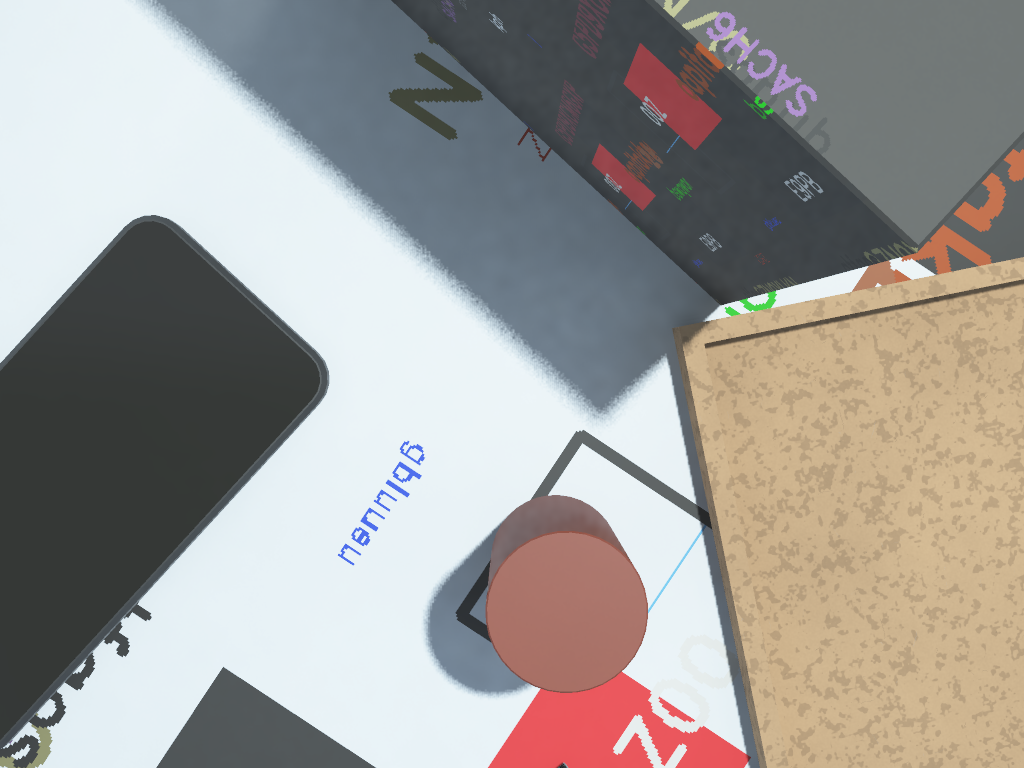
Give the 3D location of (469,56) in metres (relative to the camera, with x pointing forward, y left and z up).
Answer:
(0.391, 0.012, 0.092)

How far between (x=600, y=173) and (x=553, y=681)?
0.14 m

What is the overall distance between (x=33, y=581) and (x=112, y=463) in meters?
0.04

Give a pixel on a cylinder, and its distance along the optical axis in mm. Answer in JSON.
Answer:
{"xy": [563, 596], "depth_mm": 331}

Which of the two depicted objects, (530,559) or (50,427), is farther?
(50,427)

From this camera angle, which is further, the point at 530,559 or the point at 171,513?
the point at 171,513

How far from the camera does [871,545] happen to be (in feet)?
1.37

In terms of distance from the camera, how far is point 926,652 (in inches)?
16.45

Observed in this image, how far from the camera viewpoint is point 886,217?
0.705 feet

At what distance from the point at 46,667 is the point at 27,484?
0.05 meters

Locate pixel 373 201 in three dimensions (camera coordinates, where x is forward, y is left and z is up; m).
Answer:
(0.419, 0.041, 0.055)

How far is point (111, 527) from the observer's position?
41.2cm

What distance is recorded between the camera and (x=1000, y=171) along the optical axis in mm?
419

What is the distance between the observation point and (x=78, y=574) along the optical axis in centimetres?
41.2

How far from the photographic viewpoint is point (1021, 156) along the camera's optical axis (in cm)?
41.9

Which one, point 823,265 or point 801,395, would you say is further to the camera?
point 801,395

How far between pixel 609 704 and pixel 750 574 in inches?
2.27

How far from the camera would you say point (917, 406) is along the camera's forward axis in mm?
417
